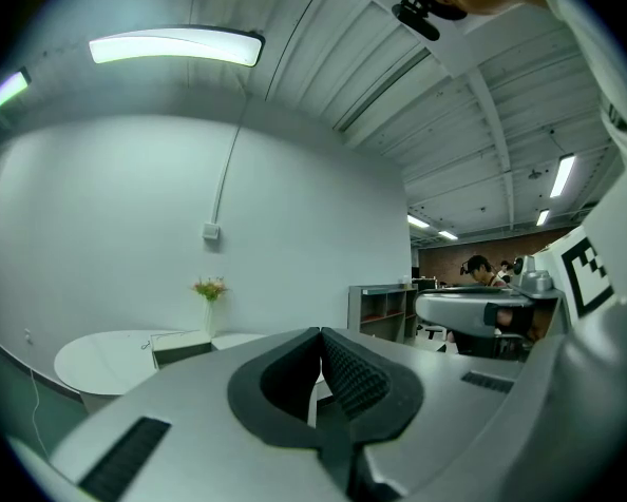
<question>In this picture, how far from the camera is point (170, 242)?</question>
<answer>74 centimeters</answer>
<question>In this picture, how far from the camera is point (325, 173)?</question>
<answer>128 centimeters</answer>
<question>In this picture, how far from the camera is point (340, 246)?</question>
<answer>127 centimeters</answer>
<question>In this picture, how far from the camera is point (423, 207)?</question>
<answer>299 centimeters</answer>
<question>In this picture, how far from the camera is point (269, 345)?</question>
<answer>8 centimeters</answer>
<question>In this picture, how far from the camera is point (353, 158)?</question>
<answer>147 centimeters</answer>
